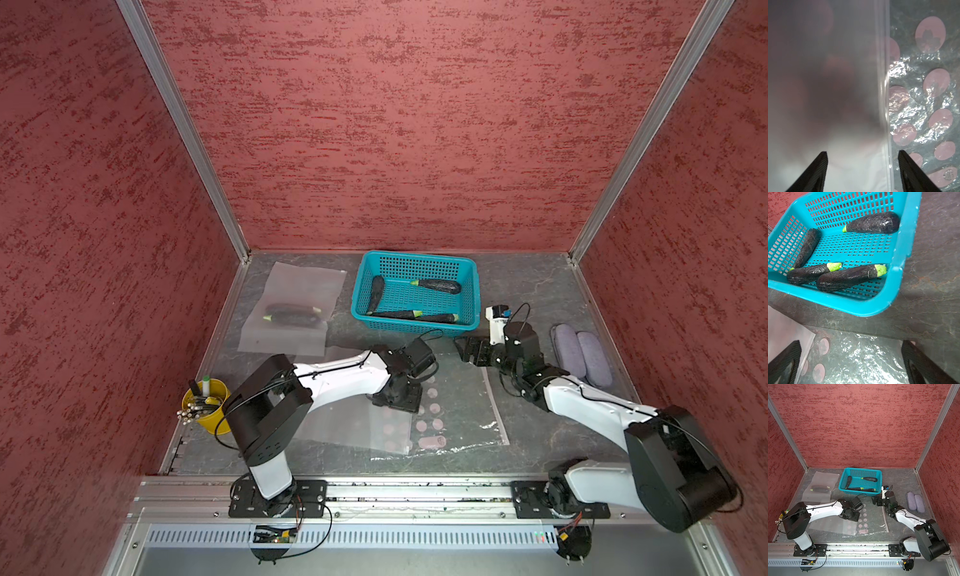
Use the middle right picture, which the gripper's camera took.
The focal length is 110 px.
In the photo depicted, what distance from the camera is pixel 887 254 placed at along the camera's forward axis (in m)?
0.239

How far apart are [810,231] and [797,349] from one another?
340mm

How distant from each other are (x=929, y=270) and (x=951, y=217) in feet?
0.373

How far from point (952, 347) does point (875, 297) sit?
0.430 ft

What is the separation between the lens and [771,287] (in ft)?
0.534

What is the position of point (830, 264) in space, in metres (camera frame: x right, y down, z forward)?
(-0.085, -0.054, 0.257)

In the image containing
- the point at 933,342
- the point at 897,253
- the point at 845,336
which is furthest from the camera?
the point at 845,336

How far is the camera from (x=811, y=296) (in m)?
0.125

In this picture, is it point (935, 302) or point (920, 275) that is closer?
point (935, 302)

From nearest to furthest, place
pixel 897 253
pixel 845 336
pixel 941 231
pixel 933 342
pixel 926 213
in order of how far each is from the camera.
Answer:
pixel 897 253
pixel 933 342
pixel 845 336
pixel 941 231
pixel 926 213

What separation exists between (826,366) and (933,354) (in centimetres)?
16.9

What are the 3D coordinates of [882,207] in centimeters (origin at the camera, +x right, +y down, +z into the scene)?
(4.1, -17.3, 25.3)

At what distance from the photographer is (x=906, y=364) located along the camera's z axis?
9.4 cm

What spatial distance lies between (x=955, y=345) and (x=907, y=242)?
13.9 cm

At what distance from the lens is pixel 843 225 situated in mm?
315

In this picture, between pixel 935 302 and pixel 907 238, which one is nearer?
pixel 907 238

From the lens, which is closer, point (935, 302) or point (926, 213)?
point (935, 302)

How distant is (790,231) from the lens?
0.302 m

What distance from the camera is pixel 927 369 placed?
7.1 cm

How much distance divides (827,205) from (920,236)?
0.813 feet

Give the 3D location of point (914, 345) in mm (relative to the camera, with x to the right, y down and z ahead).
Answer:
(40, 43, 95)

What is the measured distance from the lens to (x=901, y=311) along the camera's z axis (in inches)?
7.45

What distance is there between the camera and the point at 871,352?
178 mm
